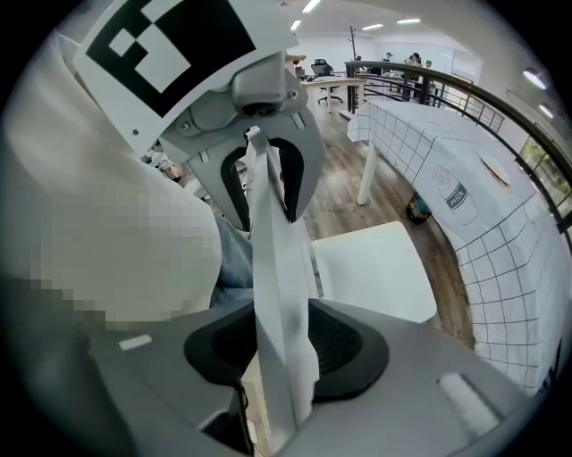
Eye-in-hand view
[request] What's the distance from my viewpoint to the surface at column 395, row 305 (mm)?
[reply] About 339 mm
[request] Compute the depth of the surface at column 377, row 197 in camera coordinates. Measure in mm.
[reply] About 999 mm
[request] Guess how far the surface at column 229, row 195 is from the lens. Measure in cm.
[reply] About 10.8 cm
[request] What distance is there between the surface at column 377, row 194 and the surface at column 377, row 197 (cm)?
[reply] About 4.3 cm
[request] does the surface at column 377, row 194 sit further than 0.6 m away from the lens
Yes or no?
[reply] Yes
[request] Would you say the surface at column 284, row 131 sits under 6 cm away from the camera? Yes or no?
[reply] No
